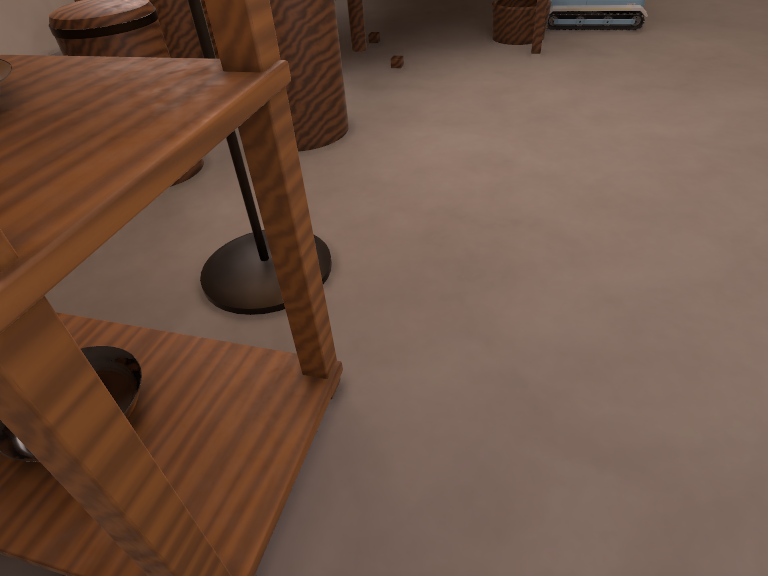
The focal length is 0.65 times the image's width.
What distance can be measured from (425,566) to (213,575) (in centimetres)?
40.0

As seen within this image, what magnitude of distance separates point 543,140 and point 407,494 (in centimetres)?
181.7

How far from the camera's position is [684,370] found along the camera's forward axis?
1.304 meters

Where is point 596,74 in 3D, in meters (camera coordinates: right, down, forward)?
(1.232, -1.238, 2.948)

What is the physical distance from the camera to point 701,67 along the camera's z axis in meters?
2.924

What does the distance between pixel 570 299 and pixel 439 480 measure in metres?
0.717

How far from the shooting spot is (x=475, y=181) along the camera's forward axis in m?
2.104

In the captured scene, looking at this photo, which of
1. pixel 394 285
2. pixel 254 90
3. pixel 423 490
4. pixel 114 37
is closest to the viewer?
pixel 254 90

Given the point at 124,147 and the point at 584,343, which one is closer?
the point at 124,147

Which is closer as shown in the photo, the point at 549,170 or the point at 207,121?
the point at 207,121

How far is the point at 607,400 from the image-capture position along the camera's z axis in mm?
1251

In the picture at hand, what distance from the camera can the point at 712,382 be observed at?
4.169 feet

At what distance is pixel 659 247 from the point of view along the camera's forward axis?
1694mm

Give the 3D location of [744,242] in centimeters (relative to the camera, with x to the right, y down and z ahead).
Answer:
(119.4, -15.1, 168.5)

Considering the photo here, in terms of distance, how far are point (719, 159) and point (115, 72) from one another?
2.243 metres

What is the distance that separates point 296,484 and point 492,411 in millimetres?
494

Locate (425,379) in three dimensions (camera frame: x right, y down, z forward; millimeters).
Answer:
(109, 241, 1337)

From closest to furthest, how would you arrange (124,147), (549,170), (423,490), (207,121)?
1. (124,147)
2. (207,121)
3. (423,490)
4. (549,170)

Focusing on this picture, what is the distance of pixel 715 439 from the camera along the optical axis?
1153 millimetres

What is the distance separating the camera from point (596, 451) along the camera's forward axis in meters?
1.149

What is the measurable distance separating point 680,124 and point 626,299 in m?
1.355

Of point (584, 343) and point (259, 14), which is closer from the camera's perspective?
point (259, 14)

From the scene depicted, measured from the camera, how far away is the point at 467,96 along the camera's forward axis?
9.252 ft
